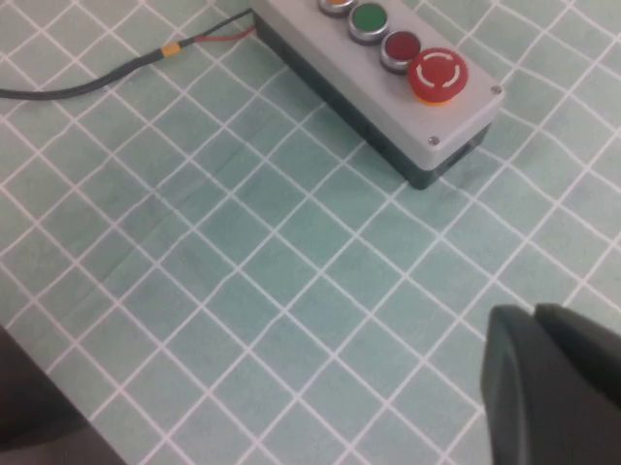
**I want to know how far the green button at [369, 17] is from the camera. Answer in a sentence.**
Seen from the camera, the green button at [369, 17] lies at a depth of 0.422 metres.

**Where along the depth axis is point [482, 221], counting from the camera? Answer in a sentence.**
The range from the camera to point [482, 221] is 0.440 metres.

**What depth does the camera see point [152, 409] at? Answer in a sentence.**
The depth of point [152, 409] is 0.407 metres.

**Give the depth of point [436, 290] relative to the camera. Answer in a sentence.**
Point [436, 290] sits 0.425 metres from the camera.

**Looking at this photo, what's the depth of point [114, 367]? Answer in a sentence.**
Point [114, 367] sits 0.418 metres from the camera.

